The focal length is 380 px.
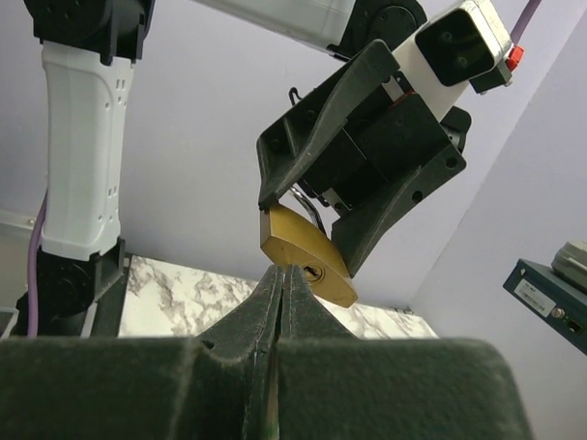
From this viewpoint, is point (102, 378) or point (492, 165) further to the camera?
point (492, 165)

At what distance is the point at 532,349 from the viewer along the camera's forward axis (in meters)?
0.715

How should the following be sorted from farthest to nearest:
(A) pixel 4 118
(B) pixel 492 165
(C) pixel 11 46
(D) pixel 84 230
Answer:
(B) pixel 492 165 > (A) pixel 4 118 > (C) pixel 11 46 > (D) pixel 84 230

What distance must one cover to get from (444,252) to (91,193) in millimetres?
842

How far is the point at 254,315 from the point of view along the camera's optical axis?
93 millimetres

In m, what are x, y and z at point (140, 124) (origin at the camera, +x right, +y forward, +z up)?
(-0.254, 0.636, 0.159)

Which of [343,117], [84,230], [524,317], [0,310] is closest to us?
[343,117]

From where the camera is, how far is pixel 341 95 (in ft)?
0.720

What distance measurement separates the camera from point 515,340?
74.7 cm

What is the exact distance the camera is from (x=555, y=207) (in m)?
0.739

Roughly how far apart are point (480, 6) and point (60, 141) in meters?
0.340

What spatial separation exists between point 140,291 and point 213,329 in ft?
1.869

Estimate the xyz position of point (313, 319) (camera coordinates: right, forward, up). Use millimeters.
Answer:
(5, 90, -24)

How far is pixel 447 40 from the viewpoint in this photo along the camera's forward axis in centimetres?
22.4

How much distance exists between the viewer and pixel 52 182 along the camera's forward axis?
0.353 meters

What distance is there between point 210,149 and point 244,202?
0.409 feet

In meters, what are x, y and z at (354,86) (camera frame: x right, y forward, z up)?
(0.036, 0.222, 0.078)

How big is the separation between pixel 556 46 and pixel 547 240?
417 millimetres

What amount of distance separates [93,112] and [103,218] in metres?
0.104

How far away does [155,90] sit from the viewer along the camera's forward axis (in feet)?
2.035

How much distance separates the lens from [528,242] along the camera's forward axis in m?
0.772

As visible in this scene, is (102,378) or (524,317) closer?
(102,378)

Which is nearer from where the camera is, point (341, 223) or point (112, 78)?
point (341, 223)
